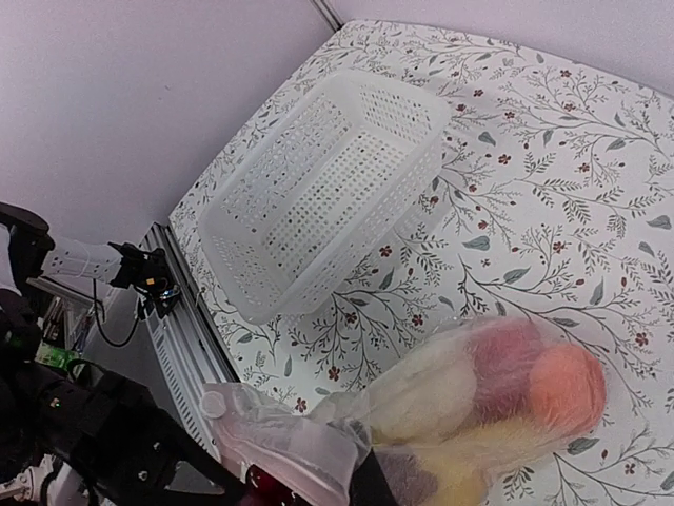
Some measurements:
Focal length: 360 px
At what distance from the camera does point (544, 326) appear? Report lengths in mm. 323
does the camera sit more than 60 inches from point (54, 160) Nope
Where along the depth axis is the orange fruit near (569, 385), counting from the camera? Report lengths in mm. 214
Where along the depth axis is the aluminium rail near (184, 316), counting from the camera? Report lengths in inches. 25.0
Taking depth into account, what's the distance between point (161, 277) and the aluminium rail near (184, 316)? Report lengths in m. 0.116
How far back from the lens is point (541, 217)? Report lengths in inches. 14.6
